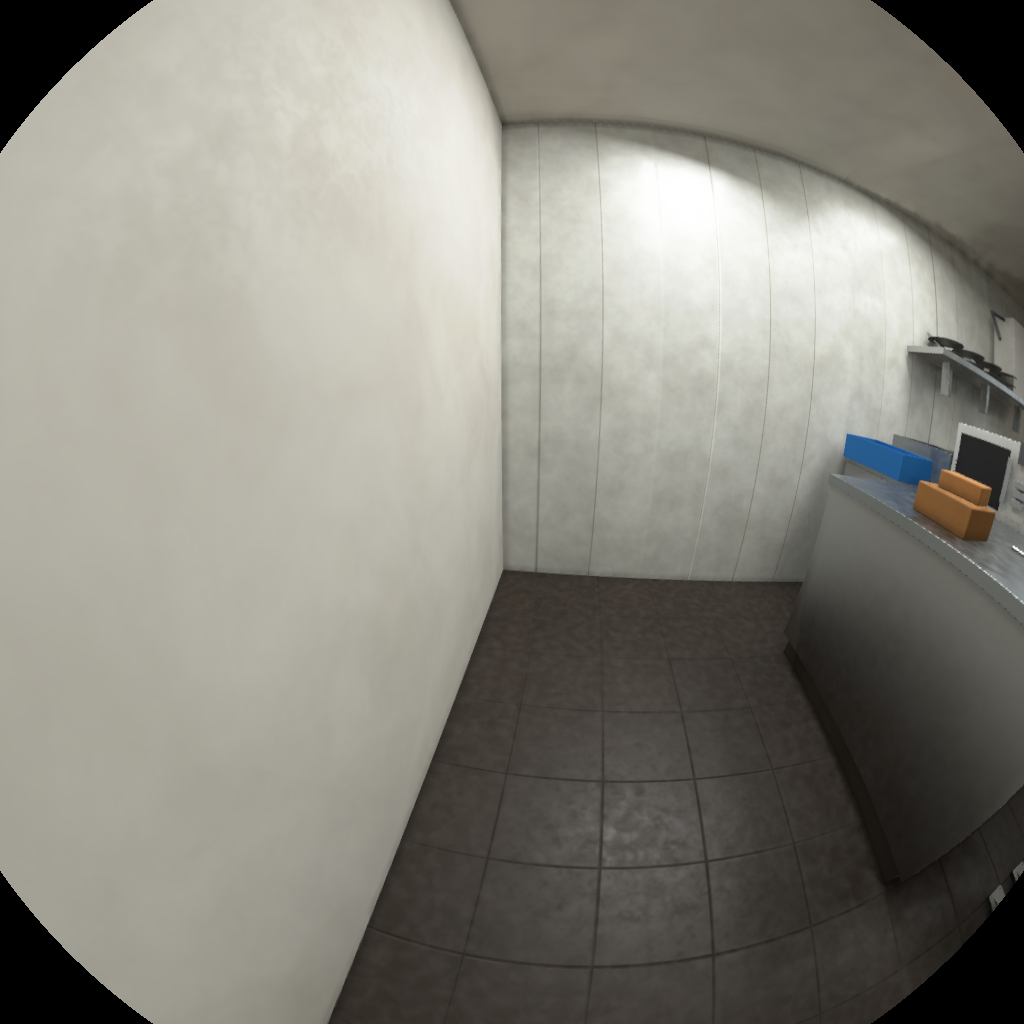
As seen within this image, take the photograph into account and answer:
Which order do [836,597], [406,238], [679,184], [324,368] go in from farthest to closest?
[679,184], [836,597], [406,238], [324,368]

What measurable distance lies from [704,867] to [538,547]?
172.7cm

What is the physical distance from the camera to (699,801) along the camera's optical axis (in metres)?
0.804

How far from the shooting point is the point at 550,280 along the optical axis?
1.580 meters

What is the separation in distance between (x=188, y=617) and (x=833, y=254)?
2.761 meters

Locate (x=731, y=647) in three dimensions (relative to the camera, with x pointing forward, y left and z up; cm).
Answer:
(145.4, -100.9, -62.3)

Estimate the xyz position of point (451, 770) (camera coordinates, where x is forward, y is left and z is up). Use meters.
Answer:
(0.979, 0.189, -0.809)

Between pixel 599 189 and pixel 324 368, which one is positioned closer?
pixel 324 368

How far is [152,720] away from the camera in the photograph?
20.3 cm

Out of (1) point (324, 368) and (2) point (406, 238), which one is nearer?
(1) point (324, 368)

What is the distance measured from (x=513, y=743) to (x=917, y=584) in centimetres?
136.5

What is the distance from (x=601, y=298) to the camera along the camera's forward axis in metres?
1.574

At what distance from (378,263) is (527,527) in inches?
64.12

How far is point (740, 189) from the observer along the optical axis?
3.891 ft

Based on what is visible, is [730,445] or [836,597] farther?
[730,445]

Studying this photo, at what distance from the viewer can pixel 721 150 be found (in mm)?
1106

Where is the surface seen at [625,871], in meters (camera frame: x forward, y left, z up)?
(0.635, -0.298, -0.943)

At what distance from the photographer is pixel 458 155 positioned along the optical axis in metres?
0.823

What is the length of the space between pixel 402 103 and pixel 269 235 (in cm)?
58.9

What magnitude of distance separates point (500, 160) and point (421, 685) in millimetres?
2314

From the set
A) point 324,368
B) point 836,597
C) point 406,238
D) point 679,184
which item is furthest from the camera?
point 679,184

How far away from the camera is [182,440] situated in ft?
0.866

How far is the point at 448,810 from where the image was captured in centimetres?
84.1
